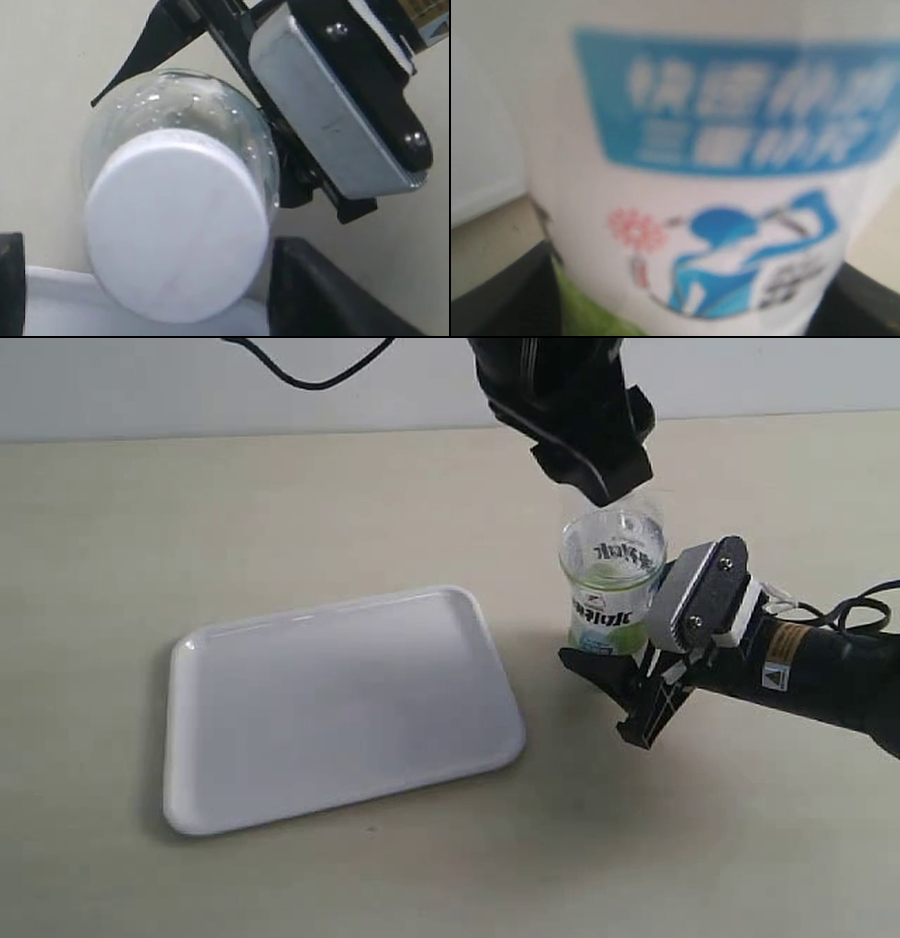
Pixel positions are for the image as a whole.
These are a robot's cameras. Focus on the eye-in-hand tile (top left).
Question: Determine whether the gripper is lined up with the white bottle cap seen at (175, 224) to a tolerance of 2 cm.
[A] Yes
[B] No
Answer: A

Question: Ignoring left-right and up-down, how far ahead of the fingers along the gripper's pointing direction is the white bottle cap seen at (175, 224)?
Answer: 8 mm

